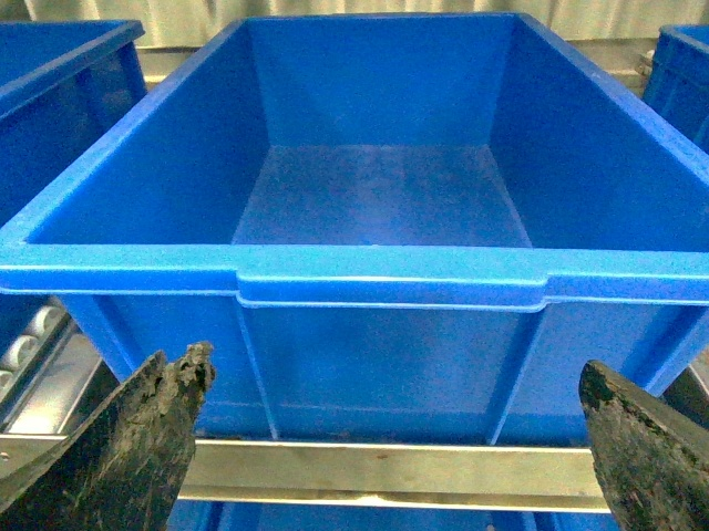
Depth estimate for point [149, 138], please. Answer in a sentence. The depth of point [149, 138] is 0.288 metres.
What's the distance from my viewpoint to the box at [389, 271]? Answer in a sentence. In camera coordinates, the box at [389, 271] has a depth of 0.164 metres.
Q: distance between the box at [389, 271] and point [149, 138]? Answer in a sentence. The 3D distance between the box at [389, 271] and point [149, 138] comes to 0.212 metres.
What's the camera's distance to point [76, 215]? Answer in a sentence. The camera's distance to point [76, 215] comes out to 0.216 metres.
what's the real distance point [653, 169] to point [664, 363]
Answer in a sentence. As the crow flies, point [653, 169] to point [664, 363] is 0.114 metres.
